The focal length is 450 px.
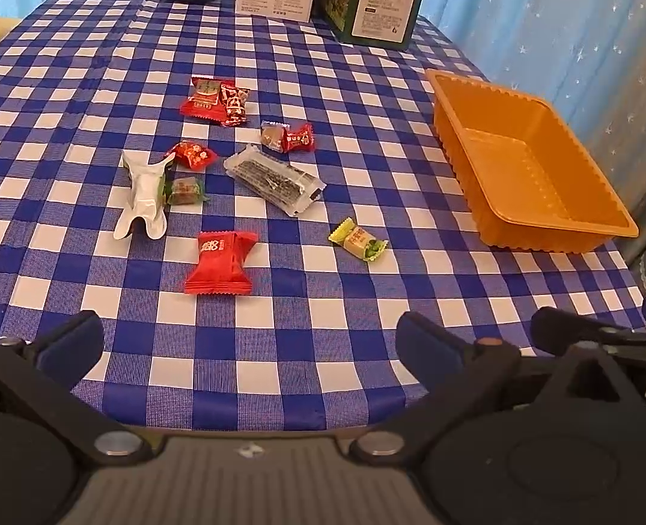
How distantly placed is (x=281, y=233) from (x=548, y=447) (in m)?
0.329

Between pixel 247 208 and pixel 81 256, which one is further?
pixel 247 208

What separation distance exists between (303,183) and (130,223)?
156 mm

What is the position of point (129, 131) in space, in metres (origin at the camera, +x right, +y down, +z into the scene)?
(-0.197, -0.132, 0.415)

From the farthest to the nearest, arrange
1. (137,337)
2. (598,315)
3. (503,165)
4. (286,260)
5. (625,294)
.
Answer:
(503,165) > (625,294) > (598,315) > (286,260) > (137,337)

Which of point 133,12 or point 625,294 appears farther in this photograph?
point 133,12

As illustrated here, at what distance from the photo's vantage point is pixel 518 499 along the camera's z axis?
51 mm

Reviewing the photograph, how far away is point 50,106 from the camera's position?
40.6 centimetres

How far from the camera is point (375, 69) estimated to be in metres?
0.621

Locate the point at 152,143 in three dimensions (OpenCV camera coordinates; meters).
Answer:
(-0.168, -0.117, 0.411)

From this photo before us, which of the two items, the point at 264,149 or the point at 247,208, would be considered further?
the point at 264,149

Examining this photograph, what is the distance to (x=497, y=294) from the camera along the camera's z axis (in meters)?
0.393

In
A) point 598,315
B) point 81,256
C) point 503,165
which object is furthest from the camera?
point 503,165

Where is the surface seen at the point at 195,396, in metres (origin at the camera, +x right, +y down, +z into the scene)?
(-0.078, 0.086, 0.267)

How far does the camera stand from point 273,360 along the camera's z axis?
301mm

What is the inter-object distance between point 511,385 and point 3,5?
1497 millimetres

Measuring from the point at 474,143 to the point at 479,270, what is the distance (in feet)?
0.746

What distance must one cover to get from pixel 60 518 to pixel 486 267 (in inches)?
16.29

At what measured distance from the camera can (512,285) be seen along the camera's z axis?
404 millimetres

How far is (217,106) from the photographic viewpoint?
44.3 centimetres

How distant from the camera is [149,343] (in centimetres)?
28.4

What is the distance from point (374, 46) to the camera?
0.681 metres

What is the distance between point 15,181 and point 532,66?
1117mm
